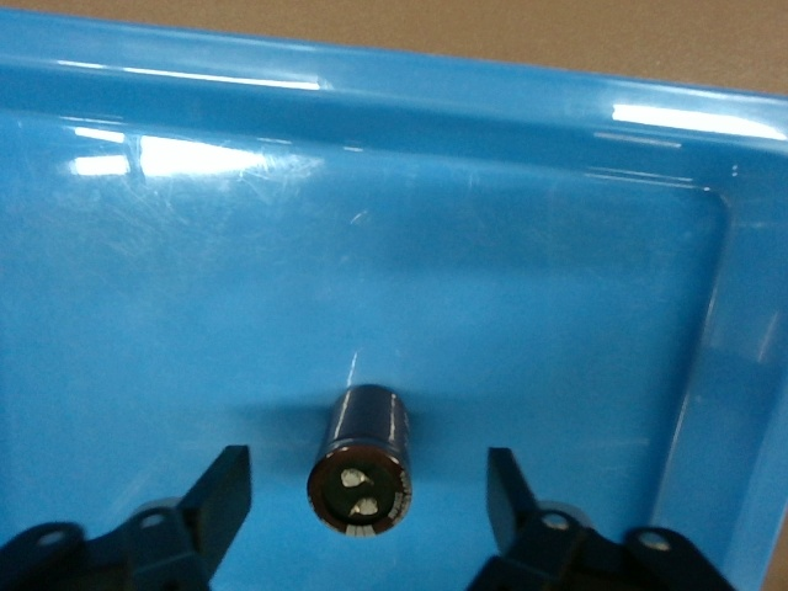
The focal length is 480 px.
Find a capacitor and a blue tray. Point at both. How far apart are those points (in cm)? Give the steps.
Capacitor: at (360, 479), depth ≈ 13.5 cm
Blue tray: at (253, 227), depth ≈ 16.5 cm
Offset across the image ≈ 8.6 cm
Depth offset = 16.5 - 13.5 = 3.0 cm
Distance = sqrt(offset across the image^2 + depth offset^2) = sqrt(8.6^2 + 3.0^2) = 9.1 cm
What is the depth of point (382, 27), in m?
0.15
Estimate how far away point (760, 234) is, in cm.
15.5
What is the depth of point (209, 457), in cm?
18.6
